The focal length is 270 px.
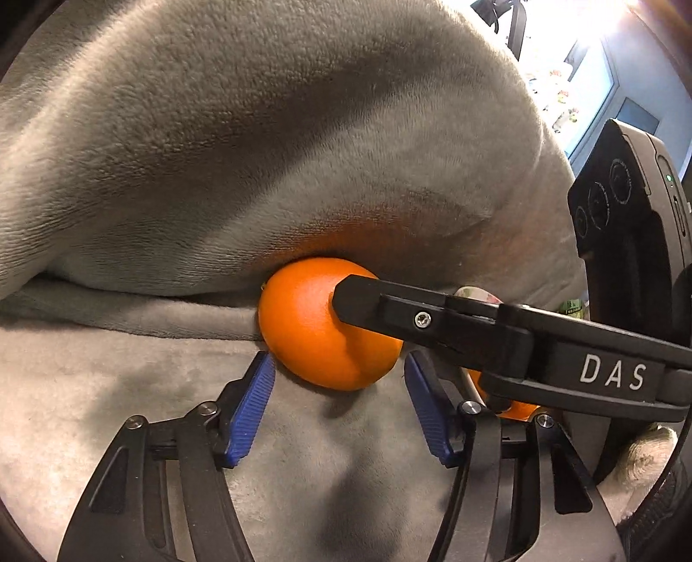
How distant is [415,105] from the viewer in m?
0.08

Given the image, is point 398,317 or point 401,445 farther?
point 401,445

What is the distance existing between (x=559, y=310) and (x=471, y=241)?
0.73m

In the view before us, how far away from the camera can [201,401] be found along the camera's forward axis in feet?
0.33

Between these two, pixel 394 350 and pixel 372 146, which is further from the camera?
pixel 394 350

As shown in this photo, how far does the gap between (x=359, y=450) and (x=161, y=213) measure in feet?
0.46

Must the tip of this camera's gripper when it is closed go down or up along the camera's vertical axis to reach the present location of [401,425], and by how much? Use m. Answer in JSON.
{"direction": "down", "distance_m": 0.049}

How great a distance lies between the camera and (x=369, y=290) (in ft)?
0.31

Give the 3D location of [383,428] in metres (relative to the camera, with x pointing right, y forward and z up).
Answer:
(0.024, 0.136, -0.081)

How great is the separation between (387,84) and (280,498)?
0.556 feet

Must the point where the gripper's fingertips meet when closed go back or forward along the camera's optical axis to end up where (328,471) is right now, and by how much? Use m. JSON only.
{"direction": "back", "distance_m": 0.024}

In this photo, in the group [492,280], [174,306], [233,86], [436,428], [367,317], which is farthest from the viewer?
[492,280]

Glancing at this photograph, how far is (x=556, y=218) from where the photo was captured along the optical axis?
183 mm

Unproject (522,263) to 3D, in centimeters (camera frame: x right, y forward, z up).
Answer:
(19.1, 23.2, 2.5)

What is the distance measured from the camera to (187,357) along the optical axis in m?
0.11

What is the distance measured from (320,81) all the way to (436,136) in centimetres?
5.3

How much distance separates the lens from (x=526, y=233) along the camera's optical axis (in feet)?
0.59

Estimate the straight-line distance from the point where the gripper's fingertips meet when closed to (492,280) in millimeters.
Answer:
197

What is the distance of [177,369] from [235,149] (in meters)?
0.10

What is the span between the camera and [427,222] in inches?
4.73

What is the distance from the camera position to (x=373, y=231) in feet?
0.39

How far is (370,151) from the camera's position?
0.09 metres

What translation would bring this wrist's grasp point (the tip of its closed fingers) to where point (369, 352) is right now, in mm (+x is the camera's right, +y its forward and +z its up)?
(13, -17, 6)

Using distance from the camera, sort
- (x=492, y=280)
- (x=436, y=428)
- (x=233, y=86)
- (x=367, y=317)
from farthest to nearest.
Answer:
(x=492, y=280) → (x=367, y=317) → (x=436, y=428) → (x=233, y=86)

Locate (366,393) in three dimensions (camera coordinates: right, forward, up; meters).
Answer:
(0.015, 0.148, -0.063)

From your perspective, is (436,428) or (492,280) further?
(492,280)

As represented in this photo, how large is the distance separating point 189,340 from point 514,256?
263mm
